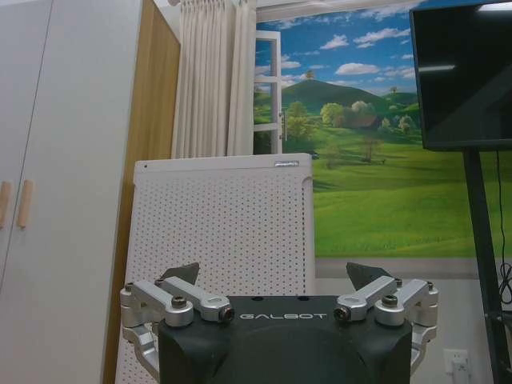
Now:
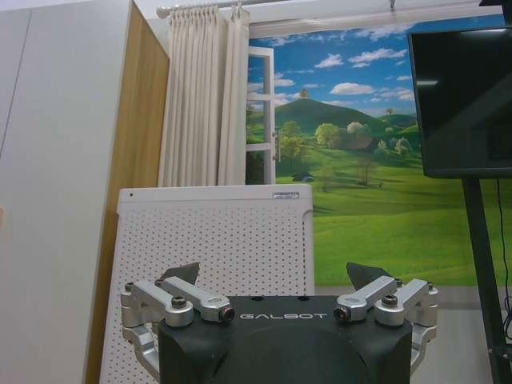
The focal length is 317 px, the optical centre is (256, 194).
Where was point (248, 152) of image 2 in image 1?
[256, 132]
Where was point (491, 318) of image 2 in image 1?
[487, 285]
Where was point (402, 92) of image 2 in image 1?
[406, 70]
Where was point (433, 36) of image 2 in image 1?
[434, 12]
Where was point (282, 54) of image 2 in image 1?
[289, 36]
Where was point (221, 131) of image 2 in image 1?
[229, 112]
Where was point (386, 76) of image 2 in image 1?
[390, 55]
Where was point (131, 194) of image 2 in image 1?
[145, 166]
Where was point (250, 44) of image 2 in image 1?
[258, 28]
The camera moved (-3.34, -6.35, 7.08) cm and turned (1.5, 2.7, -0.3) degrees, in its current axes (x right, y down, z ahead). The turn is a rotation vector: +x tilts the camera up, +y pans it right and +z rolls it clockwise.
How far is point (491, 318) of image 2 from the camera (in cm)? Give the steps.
In image 1: (487, 285)
Lens distortion: small
Corrected for the turn = (487, 285) rotated by (-1.5, -2.7, 0.3) degrees = (466, 292)
Shift in y = 292 - 318 = -26 px
Pixels from centre = 292 - 194 = 98 px
Depth = (focal length · move down - pixels from centre · move ahead) / shift = (317 · (-6.35) - 98 · 7.08) / (-26) = (-2012.95 - 693.84) / (-26) = -2706.79 / (-26) = 104.1 cm
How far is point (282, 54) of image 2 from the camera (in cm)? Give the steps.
In image 1: (289, 36)
Lens distortion: small
Corrected for the turn = (289, 36) rotated by (-1.5, -2.7, 0.3) degrees = (274, 47)
Shift in x = 274 - 282 = -8 px, too small to triangulate
Depth by eye ≈ 153.8 cm
